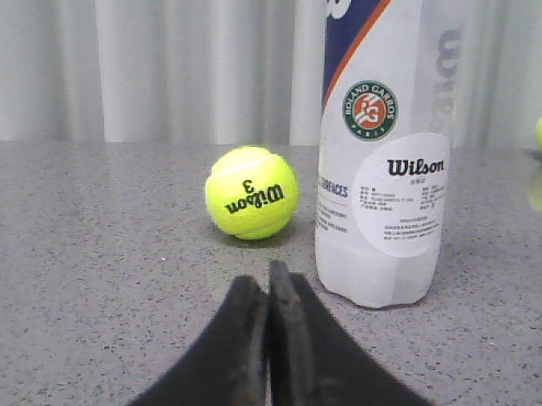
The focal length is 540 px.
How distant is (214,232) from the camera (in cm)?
41.6

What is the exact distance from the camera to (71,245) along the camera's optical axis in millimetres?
390

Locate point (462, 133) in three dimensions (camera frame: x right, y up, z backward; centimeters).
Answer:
(23.7, 8.7, -67.0)

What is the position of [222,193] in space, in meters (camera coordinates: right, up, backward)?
(-0.034, 0.007, -0.374)

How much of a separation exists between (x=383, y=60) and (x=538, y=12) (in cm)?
48.3

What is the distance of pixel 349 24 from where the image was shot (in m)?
0.264

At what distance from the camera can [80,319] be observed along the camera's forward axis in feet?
0.988

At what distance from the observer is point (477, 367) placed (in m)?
0.268

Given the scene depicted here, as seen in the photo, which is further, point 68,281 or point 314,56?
point 314,56

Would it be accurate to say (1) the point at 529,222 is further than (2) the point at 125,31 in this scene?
No

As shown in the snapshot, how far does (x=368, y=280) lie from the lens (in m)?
0.308

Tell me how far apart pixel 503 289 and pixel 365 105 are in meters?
0.156

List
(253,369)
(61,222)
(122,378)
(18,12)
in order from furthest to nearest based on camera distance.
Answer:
(18,12), (61,222), (122,378), (253,369)

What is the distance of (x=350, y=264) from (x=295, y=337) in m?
0.222

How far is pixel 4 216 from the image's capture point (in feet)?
1.442

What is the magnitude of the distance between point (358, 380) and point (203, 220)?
1.206 ft

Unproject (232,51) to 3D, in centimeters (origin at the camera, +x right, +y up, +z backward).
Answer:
(-4.6, 18.0, -63.1)

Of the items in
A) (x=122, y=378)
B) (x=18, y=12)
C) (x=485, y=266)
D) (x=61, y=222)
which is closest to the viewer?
(x=122, y=378)

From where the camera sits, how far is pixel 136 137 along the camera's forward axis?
68.1 centimetres

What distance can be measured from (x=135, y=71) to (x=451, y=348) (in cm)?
50.9

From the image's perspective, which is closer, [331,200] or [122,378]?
[122,378]

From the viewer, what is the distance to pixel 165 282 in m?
0.341

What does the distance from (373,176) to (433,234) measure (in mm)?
54
